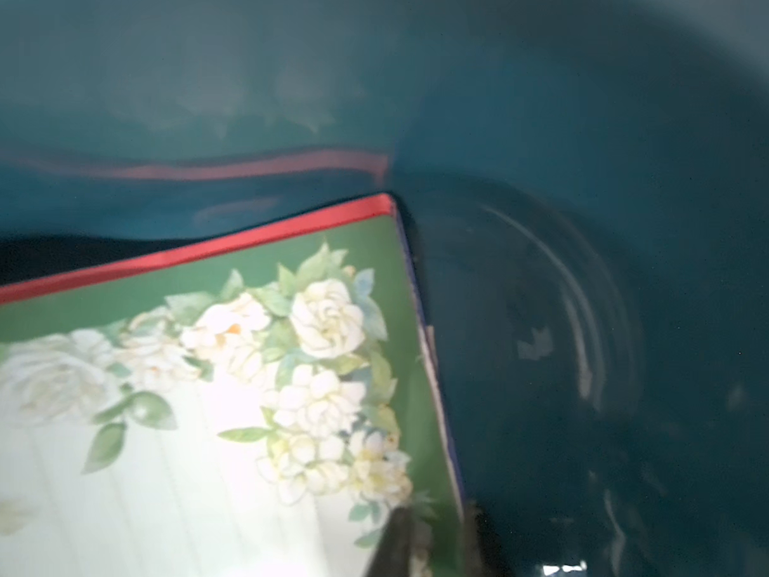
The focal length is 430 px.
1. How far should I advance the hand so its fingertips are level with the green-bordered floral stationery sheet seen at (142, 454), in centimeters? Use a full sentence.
Ignoring sideways offset, the green-bordered floral stationery sheet seen at (142, 454) is ahead of the fingertips along the gripper's axis by 0.7 cm.
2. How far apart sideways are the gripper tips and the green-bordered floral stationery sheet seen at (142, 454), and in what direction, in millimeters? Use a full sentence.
With respect to the gripper tips, the lateral displacement of the green-bordered floral stationery sheet seen at (142, 454) is 68 mm to the left.
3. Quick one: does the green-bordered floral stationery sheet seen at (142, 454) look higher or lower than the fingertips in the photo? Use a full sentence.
The green-bordered floral stationery sheet seen at (142, 454) is higher in the photo.
